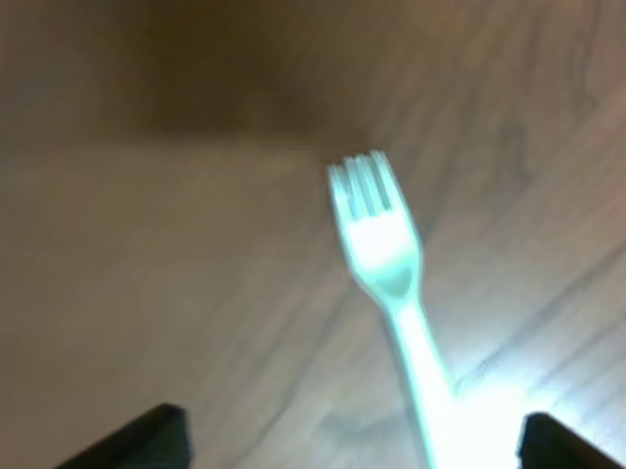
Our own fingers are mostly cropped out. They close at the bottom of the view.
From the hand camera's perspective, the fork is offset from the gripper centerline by 0.8 centimetres up.
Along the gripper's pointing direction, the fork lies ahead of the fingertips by 10.3 centimetres.
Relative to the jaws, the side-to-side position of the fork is 0.9 centimetres right.
